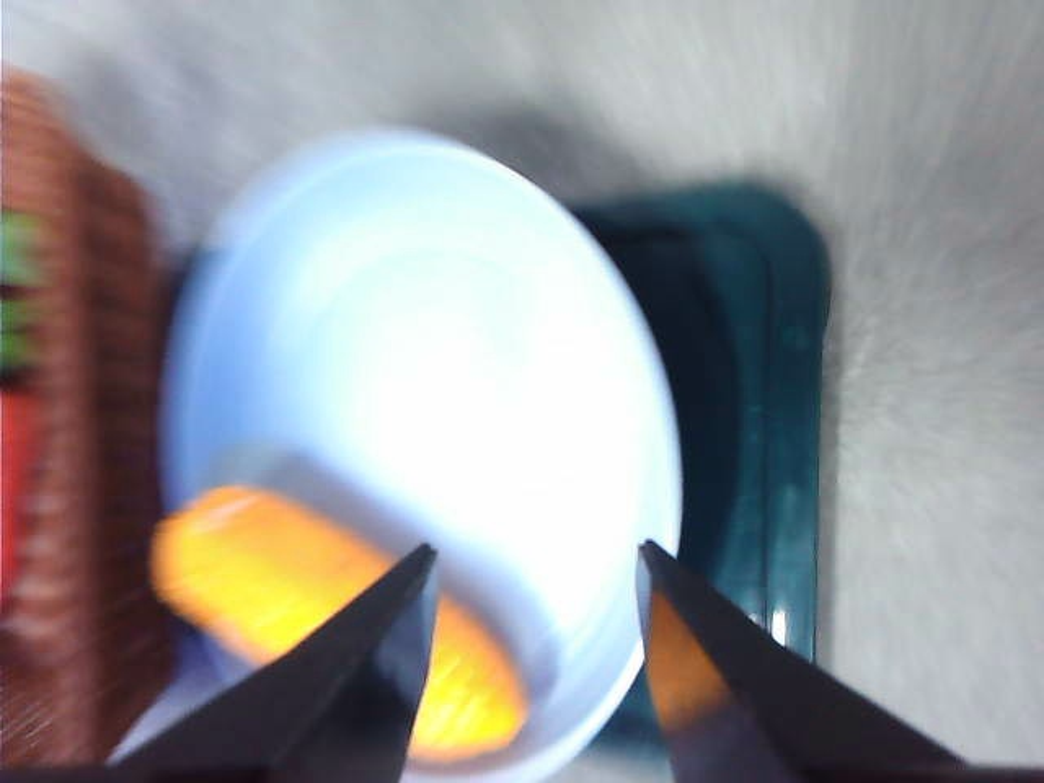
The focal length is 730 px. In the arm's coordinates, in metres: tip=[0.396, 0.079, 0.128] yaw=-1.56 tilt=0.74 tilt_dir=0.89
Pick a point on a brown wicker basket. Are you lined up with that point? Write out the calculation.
Brown wicker basket: at (85, 628)
Where the gripper would land, going straight down: (732, 523)
Error right in the picture ≈ -0.223 m
Error up in the picture ≈ -0.049 m
Picture right, in the arm's axes = (cos(yaw), sin(yaw)) = (cos(-1.56), sin(-1.56)) = (0.011, -1.000)
Picture up, in the arm's axes = (-sin(yaw), cos(yaw)) = (1.000, 0.011)
Move = error right · picture right + error up · picture up = -0.223 · (0.011, -1.000) + (-0.049) · (1.000, 0.011) = (-0.051, 0.222) m
Goal = tip + move = (0.396, 0.079) + (-0.051, 0.222) = (0.345, 0.301) m
Distance to move = √((-0.051)² + 0.222²) = 0.228 m
Lined up (within 0.02 m)? 0.228 ≥ 0.02, so no
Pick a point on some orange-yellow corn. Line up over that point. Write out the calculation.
Orange-yellow corn: at (252, 566)
Where the gripper would land, going straight down: (732, 523)
Error right in the picture ≈ -0.134 m
Error up in the picture ≈ -0.019 m
Picture right, in the arm's axes = (cos(yaw), sin(yaw)) = (cos(-1.56), sin(-1.56)) = (0.011, -1.000)
Picture up, in the arm's axes = (-sin(yaw), cos(yaw)) = (1.000, 0.011)
Move = error right · picture right + error up · picture up = -0.134 · (0.011, -1.000) + (-0.019) · (1.000, 0.011) = (-0.020, 0.134) m
Goal = tip + move = (0.396, 0.079) + (-0.020, 0.134) = (0.376, 0.213) m
Distance to move = √((-0.020)² + 0.134²) = 0.135 m
Lined up before the move (within 0.02 m)? 0.135 ≥ 0.02, so no
